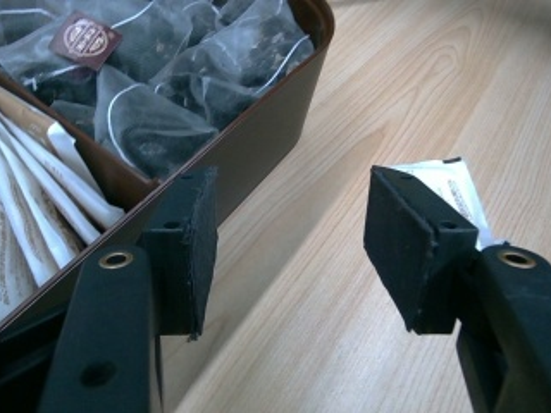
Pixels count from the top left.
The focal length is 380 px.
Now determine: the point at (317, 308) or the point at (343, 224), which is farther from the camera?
the point at (343, 224)
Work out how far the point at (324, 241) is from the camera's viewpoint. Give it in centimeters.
18 centimeters
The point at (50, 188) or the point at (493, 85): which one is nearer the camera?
the point at (50, 188)
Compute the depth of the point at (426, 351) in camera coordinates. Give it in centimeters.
16 centimeters
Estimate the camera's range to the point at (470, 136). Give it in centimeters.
23 centimeters
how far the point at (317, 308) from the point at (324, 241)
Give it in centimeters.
3 centimeters
